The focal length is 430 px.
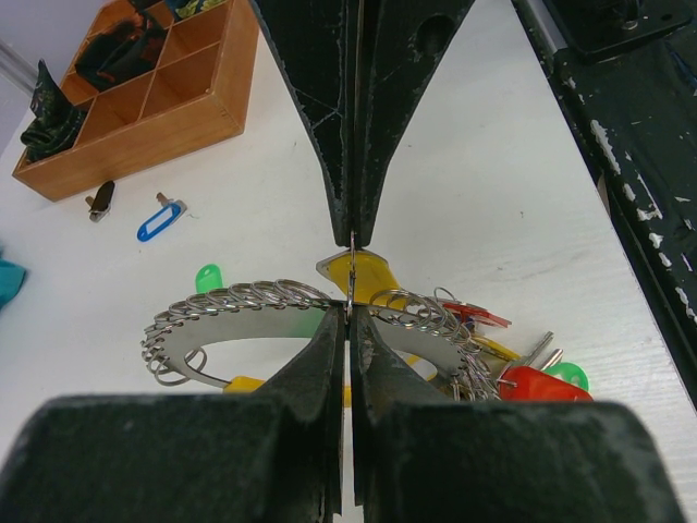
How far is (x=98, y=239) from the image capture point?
0.415 metres

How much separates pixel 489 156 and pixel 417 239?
0.257 ft

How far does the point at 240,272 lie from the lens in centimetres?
32.3

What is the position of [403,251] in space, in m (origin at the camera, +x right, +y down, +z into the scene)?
(0.032, -0.006, 0.279)

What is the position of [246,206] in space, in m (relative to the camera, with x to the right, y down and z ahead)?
(-0.091, -0.046, 0.358)

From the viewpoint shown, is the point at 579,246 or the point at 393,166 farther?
the point at 393,166

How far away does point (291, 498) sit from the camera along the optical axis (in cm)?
4.6

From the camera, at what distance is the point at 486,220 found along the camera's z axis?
0.878 ft

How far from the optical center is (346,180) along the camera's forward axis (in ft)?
0.385

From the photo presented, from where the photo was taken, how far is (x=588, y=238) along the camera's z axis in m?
0.238

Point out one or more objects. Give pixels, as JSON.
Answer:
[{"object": "keyring", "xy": [256, 325]}]

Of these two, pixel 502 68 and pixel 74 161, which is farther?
pixel 74 161

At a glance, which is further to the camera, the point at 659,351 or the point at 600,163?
the point at 600,163

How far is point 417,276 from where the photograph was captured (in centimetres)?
26.6

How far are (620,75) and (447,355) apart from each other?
244mm

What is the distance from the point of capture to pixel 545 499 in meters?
0.029

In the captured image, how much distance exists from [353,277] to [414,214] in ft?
0.512

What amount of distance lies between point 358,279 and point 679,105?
0.799 ft
